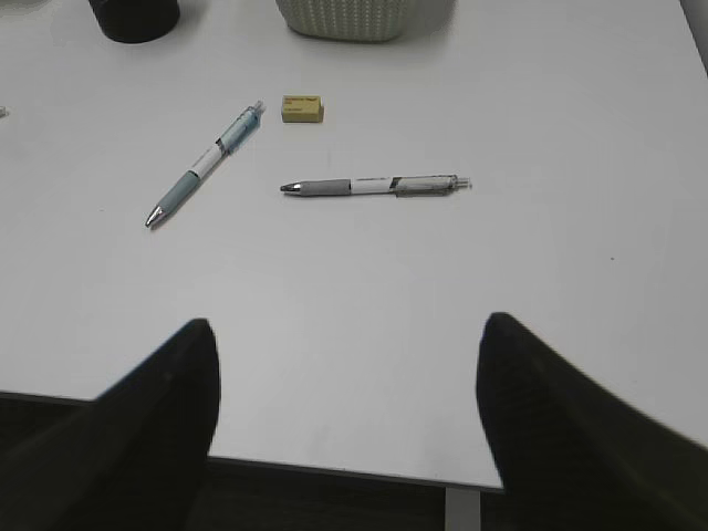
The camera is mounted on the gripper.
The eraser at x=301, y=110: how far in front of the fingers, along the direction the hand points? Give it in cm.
Still 36.2 cm.
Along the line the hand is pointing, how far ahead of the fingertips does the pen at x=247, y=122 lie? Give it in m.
0.355 m or so.
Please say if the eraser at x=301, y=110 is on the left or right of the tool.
Left, I think.
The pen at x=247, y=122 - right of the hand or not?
no
